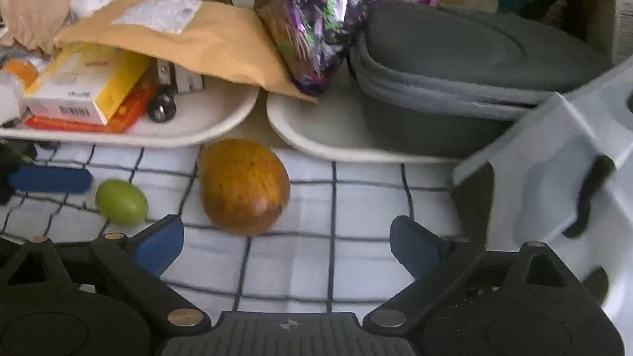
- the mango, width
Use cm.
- approx. 5.2 centimetres
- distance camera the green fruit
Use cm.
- approx. 18.5 centimetres
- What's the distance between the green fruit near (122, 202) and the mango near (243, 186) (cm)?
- approx. 7.6 centimetres
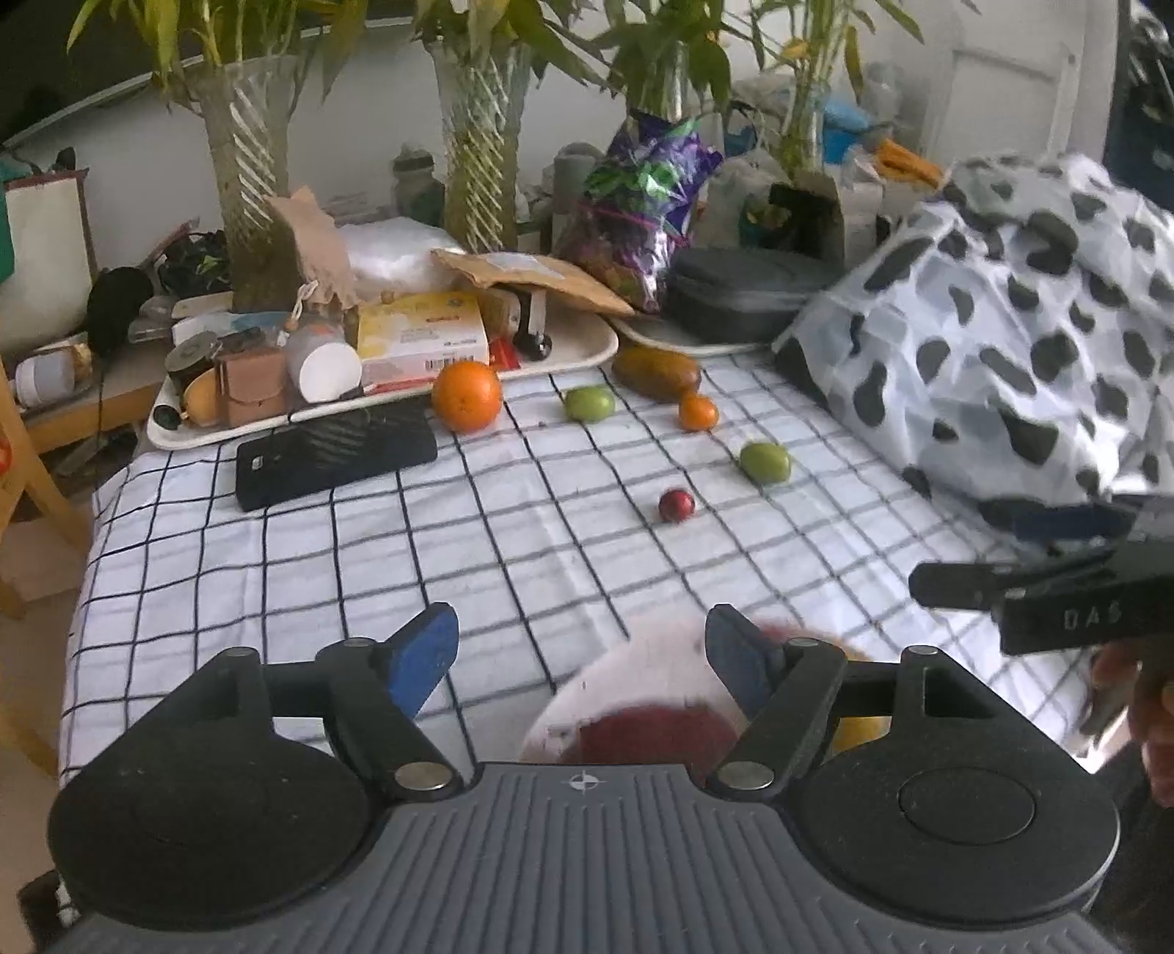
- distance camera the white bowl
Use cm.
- approx. 23.1 centimetres
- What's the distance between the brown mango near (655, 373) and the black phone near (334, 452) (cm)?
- approx. 25.3 centimetres
